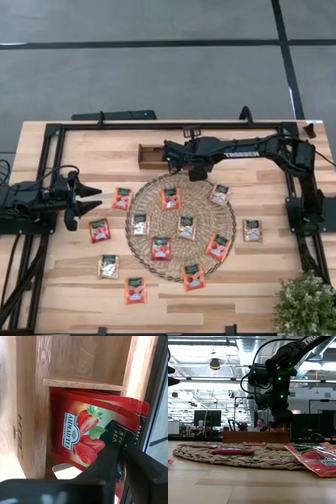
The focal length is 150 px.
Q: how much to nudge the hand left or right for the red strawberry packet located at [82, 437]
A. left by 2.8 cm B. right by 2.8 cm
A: A. left by 2.8 cm
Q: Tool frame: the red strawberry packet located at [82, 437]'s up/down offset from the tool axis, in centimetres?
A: Up by 0.6 cm.
